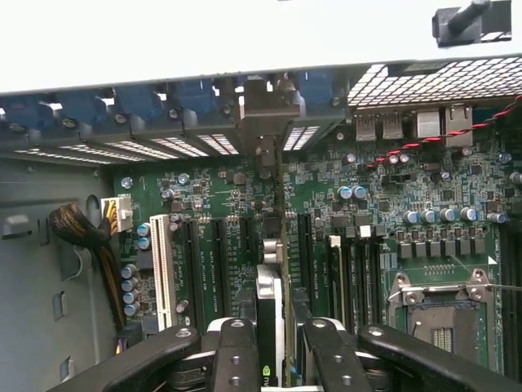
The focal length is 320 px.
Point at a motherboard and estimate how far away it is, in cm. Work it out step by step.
Pixel: (394, 240)
Endpoints: (133, 216), (500, 249)
Apparent span = sqrt((500 - 133)^2 + (249 - 216)^2) = 368 px
Actual span: about 26.5 cm
Distance from the camera = focal length * actual span / apparent span = 320 * 26.5 / 368 = 23.0 cm
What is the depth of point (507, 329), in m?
0.229
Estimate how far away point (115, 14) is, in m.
0.078
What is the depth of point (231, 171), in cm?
22.9
